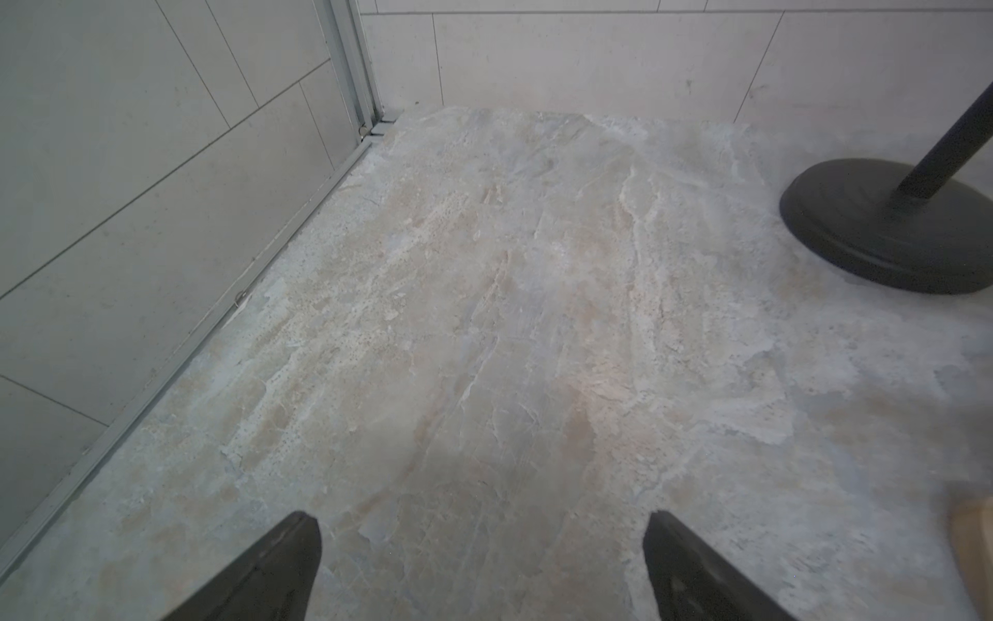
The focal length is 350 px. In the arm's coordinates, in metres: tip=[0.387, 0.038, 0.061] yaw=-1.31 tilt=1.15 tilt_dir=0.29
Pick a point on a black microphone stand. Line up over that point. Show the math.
Black microphone stand: at (881, 226)
Where the gripper would land: (491, 553)
Offset right in the image: about 0.239 m
Offset up in the image: about 0.155 m
Image right, in the arm's axes = (cos(yaw), sin(yaw)) = (cos(-1.31), sin(-1.31)) = (0.258, -0.966)
Image up, in the arm's axes = (-sin(yaw), cos(yaw)) = (0.966, 0.258)
Move = offset right * image right + offset up * image up = 0.239 * (0.258, -0.966) + 0.155 * (0.966, 0.258) = (0.211, -0.191) m
New position = tip + move = (0.387, 0.038) + (0.211, -0.191) = (0.598, -0.153) m
Length of the move = sqrt(0.211^2 + (-0.191)^2) = 0.285 m
Lined up before moving (within 0.02 m)? 0.285 >= 0.02, so no
